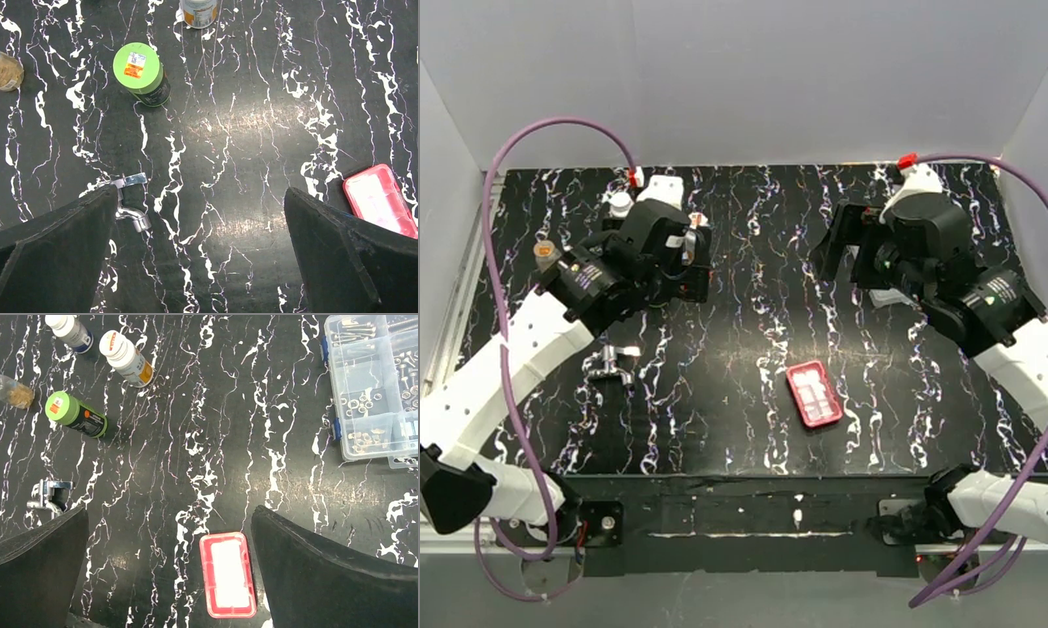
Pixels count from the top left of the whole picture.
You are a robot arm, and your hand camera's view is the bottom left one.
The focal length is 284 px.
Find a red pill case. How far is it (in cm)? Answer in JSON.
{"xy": [208, 575], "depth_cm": 41.9}
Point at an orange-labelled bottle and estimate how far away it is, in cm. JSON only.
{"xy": [125, 358], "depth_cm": 44.5}
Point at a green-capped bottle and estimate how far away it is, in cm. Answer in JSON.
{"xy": [75, 415], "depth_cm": 45.7}
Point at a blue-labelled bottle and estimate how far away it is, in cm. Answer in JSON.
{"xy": [69, 329], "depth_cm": 52.8}
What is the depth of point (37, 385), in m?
0.623
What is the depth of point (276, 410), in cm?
43.1
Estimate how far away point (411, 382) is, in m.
0.343
